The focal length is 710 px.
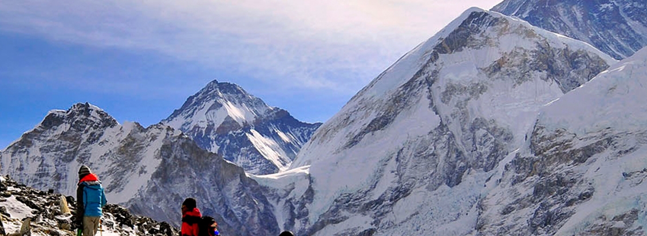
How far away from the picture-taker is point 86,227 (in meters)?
14.8

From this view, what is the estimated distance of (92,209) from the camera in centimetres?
1501

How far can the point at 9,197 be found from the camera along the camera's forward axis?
2090cm

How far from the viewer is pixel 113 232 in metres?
20.6

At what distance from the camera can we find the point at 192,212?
14.4 metres

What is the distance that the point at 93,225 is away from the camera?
1499 cm

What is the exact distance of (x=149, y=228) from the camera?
78.8 ft

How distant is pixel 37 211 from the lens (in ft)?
66.6
